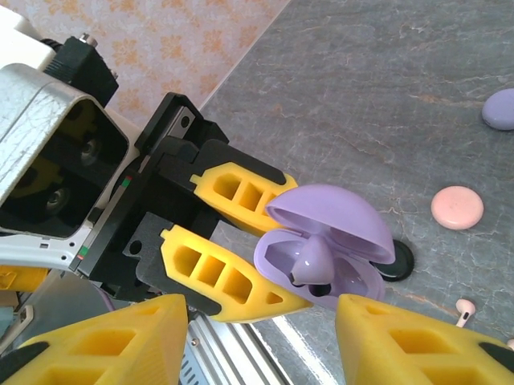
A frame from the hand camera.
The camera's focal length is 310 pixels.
> Does sliding the pink disc at <458, 207> across to the case at <337, 208> bring it closer to the camera or take it farther from the camera?
closer
> Tell me whether the case at <337, 208> is left or right of the pink disc at <458, 207> in the image.
left
> Is the lilac disc at <502, 107> located left or right of the gripper in the camera view?
right
> When the case at <337, 208> is moved over to the lilac disc at <502, 107>, does it end up farther from the camera or closer to it?
farther
> Tell me whether the pink disc at <458, 207> needs to go down or up in the image to reach the lilac disc at <502, 107>.
up
> Which way, up or down in the image, would the case at <337, 208> have to slide to end up at the lilac disc at <502, 107>?
up
